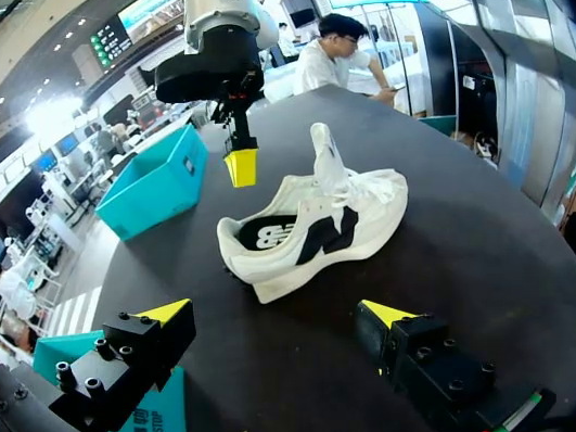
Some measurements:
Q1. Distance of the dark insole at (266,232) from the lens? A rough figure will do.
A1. 30 centimetres

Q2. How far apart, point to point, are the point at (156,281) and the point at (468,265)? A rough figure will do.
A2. 54 centimetres

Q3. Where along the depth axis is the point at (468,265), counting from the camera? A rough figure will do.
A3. 23 centimetres

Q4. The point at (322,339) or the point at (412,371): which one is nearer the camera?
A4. the point at (412,371)

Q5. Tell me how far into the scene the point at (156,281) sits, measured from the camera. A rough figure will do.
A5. 40 centimetres

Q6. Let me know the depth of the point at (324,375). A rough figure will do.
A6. 21 centimetres

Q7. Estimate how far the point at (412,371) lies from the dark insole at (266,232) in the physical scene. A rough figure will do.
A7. 25 centimetres

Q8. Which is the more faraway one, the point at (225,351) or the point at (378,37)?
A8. the point at (378,37)

